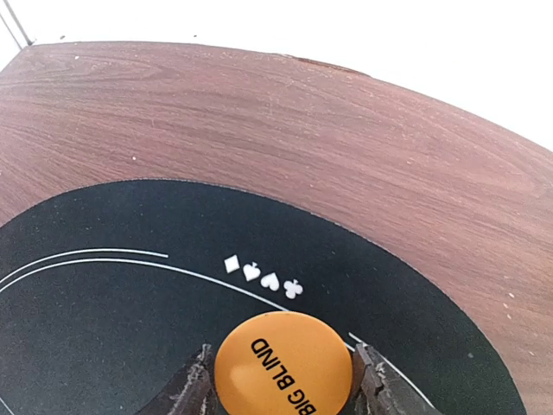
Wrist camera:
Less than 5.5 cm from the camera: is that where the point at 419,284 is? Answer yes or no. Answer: No.
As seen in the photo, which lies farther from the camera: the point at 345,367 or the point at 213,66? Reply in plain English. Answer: Probably the point at 213,66.
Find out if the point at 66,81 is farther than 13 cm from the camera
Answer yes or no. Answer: Yes.
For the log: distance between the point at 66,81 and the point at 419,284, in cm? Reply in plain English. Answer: Best guess: 35.3 cm.
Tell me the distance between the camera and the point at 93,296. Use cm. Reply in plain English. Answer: The point at 93,296 sits about 13.5 cm away.
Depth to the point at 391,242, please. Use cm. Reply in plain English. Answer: It's roughly 15.0 cm from the lens.
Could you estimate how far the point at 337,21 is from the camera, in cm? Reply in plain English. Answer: That's 20.6 cm.
